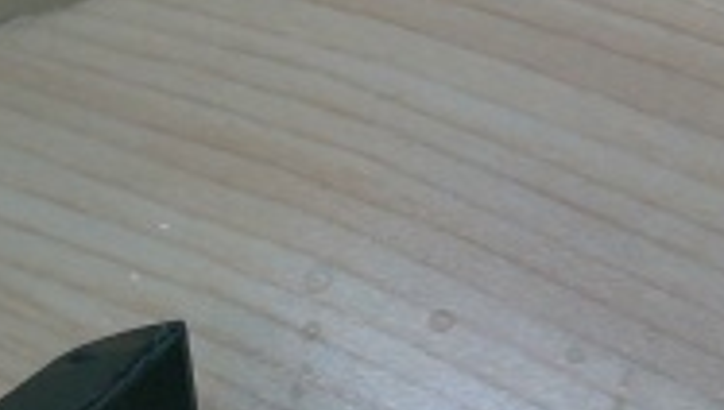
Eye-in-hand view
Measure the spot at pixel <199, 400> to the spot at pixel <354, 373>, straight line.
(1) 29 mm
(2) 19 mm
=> (2) 19 mm
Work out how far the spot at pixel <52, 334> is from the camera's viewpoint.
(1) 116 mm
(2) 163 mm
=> (1) 116 mm
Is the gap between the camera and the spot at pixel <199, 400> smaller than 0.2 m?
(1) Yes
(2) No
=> (1) Yes
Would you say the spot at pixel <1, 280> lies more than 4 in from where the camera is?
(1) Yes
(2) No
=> (1) Yes
